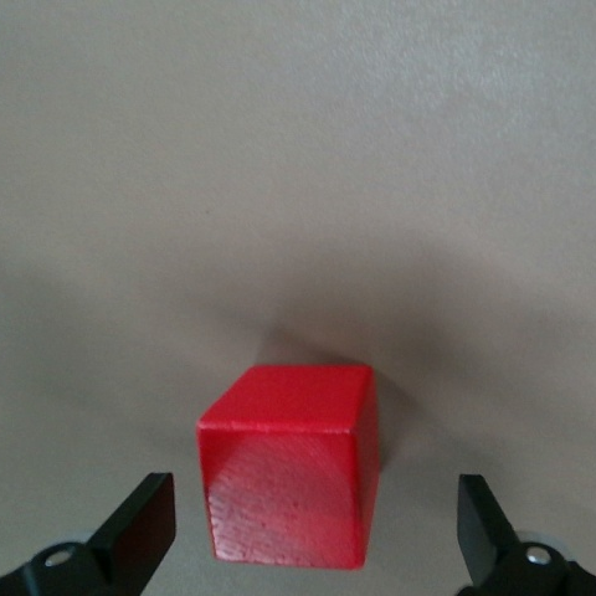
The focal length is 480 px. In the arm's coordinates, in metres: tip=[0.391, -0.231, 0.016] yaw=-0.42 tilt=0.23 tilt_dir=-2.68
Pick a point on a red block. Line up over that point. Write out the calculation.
Red block: pixel (291, 477)
Spot straight below the gripper: (317, 485)
Gap right in the image: about -0.001 m
Gap up in the image: about 0.020 m
Image right, in the arm's axes = (cos(yaw), sin(yaw)) = (cos(-0.42), sin(-0.42)) = (0.913, -0.408)
Image up, in the arm's axes = (-sin(yaw), cos(yaw)) = (0.408, 0.913)
Move = gap right * image right + gap up * image up = -0.001 * (0.913, -0.408) + 0.020 * (0.408, 0.913) = (0.007, 0.019) m
Goal = tip + move = (0.391, -0.231) + (0.007, 0.019) = (0.398, -0.212) m
Length of the move = sqrt(0.007^2 + 0.019^2) = 0.02025 m
Lined up before the move (within 0.02 m)? 0.02025 >= 0.02, so no
